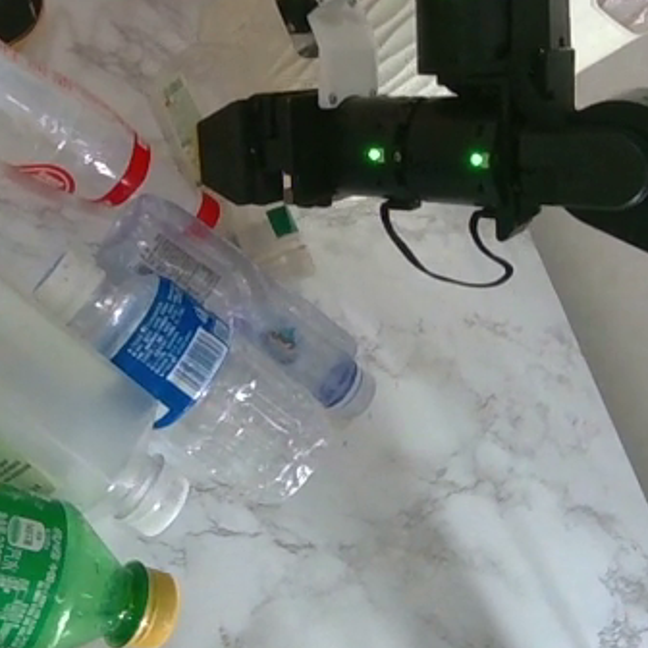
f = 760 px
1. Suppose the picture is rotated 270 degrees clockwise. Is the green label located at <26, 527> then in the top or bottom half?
Bottom.
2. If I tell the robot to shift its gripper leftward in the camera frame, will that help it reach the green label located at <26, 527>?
Yes.
